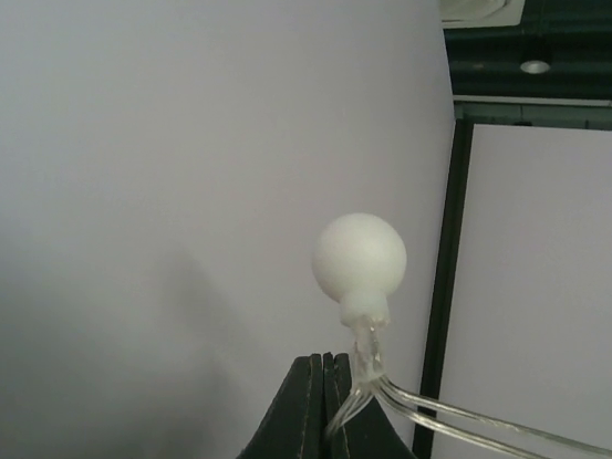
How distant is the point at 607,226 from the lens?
0.63 meters

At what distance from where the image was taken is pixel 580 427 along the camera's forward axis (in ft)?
2.01

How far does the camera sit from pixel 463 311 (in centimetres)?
68.4

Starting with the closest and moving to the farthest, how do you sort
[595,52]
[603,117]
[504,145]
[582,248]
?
1. [582,248]
2. [504,145]
3. [595,52]
4. [603,117]

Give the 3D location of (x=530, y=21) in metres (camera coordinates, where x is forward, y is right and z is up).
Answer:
(2.255, 1.211, 1.122)

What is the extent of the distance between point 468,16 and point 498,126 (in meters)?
1.83

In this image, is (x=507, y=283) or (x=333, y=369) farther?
(x=507, y=283)

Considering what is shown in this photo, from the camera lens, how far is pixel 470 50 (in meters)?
2.56

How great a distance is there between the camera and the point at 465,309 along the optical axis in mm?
683

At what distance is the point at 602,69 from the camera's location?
232.0 cm

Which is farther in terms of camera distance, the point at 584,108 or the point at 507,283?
the point at 584,108

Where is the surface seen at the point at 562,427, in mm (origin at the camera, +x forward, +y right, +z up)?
(621, 376, -290)

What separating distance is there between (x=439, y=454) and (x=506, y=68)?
2.57 metres

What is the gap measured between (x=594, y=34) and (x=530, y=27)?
1.078ft

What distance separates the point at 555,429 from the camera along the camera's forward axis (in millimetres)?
624

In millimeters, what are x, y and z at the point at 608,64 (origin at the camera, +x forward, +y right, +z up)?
(2309, 1678, 916)

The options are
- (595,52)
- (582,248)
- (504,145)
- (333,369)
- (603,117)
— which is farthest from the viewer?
(603,117)

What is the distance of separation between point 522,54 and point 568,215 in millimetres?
2214

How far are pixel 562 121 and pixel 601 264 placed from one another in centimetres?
299.0

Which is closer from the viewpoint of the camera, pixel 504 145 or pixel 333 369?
pixel 333 369

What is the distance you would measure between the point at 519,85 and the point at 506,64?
0.24 metres

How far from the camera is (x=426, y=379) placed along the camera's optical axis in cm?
66.8

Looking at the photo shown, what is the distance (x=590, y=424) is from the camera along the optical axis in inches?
24.01
